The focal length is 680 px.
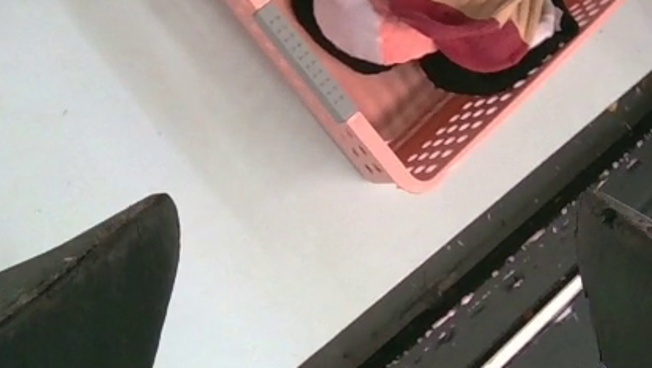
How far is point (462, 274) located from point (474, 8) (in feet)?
0.656

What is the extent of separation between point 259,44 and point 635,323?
14.97 inches

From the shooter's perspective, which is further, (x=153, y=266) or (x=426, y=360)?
(x=426, y=360)

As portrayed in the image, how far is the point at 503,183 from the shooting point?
0.516 m

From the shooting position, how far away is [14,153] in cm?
41.1

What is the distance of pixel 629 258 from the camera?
0.377 ft

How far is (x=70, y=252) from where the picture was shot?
11.3 centimetres

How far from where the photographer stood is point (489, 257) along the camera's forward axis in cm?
51.0

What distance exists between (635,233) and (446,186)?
1.272 feet

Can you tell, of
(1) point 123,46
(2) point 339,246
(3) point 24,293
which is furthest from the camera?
(2) point 339,246

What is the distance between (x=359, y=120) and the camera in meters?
0.390

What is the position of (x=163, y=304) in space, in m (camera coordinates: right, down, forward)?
(-0.033, 0.024, 0.145)

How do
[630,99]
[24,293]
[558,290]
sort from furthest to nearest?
[630,99] → [558,290] → [24,293]

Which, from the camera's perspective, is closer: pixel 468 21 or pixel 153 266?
pixel 153 266

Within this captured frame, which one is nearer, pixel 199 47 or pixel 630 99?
pixel 199 47

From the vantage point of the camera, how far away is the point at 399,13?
0.415 meters

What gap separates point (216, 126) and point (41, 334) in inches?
14.19

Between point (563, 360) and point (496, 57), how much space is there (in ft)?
0.811

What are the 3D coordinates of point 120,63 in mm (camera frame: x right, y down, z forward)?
(-128, -77, 432)

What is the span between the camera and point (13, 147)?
0.411 m

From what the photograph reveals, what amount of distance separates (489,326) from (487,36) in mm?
216

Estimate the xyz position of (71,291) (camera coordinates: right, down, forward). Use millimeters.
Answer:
(-37, 15, 103)

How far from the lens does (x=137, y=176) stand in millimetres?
432
